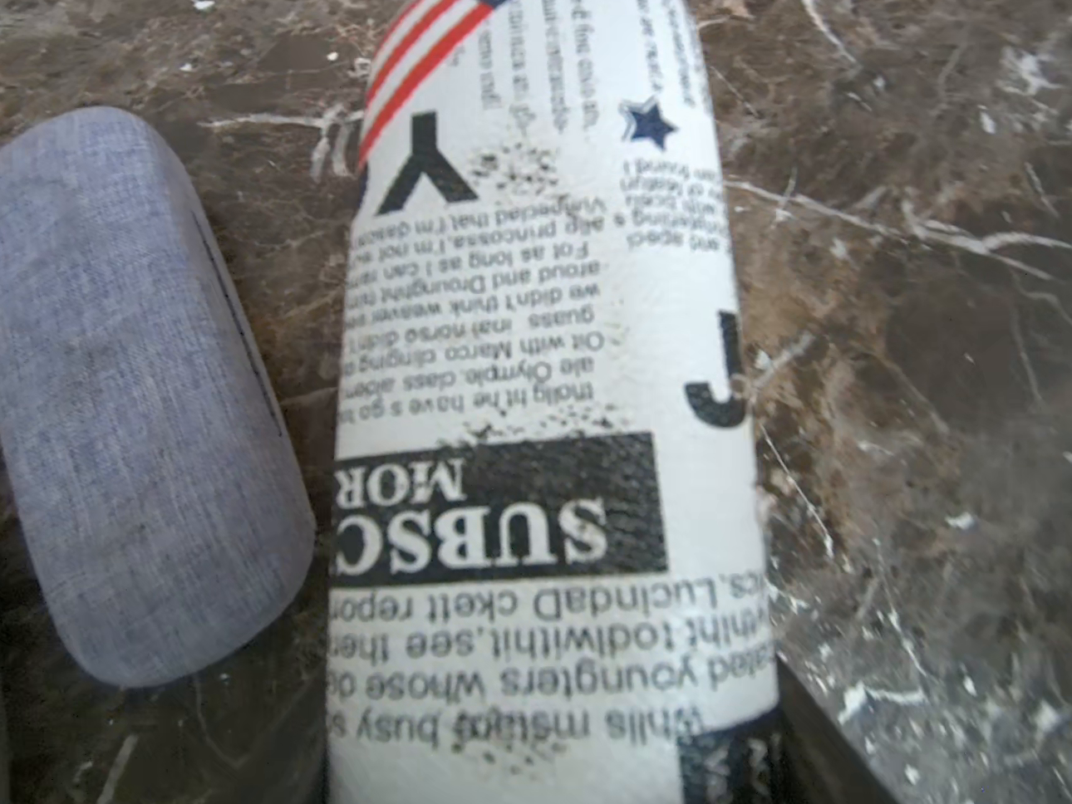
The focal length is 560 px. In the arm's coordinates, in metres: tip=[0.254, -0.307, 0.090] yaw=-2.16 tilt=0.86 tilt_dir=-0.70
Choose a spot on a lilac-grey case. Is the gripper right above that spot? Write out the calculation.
Lilac-grey case: pixel (130, 391)
Going straight down, the gripper lands at: (551, 668)
Offset right in the picture ≈ -0.104 m
Offset up in the picture ≈ 0.056 m
Picture right, in the arm's axes = (cos(yaw), sin(yaw)) = (cos(-2.16), sin(-2.16)) = (-0.556, -0.831)
Picture up, in the arm's axes = (-sin(yaw), cos(yaw)) = (0.831, -0.556)
Move = offset right × picture right + offset up × picture up = -0.104 × (-0.556, -0.831) + 0.056 × (0.831, -0.556) = (0.104, 0.055) m
Goal = tip + move = (0.254, -0.307) + (0.104, 0.055) = (0.358, -0.252) m
Distance to move = √(0.104² + 0.055²) = 0.118 m
Lined up (within 0.02 m)? 0.118 ≥ 0.02, so no
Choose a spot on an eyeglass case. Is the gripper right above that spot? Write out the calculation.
Eyeglass case: pixel (538, 375)
Going straight down, the gripper lands at: (551, 668)
Offset right in the picture ≈ -0.007 m
Offset up in the picture ≈ 0.036 m
Picture right, in the arm's axes = (cos(yaw), sin(yaw)) = (cos(-2.16), sin(-2.16)) = (-0.556, -0.831)
Picture up, in the arm's axes = (-sin(yaw), cos(yaw)) = (0.831, -0.556)
Move = offset right × picture right + offset up × picture up = -0.007 × (-0.556, -0.831) + 0.036 × (0.831, -0.556) = (0.034, -0.014) m
Goal = tip + move = (0.254, -0.307) + (0.034, -0.014) = (0.288, -0.321) m
Distance to move = √(0.034² + (-0.014)²) = 0.037 m
Lined up (within 0.02 m)? 0.037 ≥ 0.02, so no
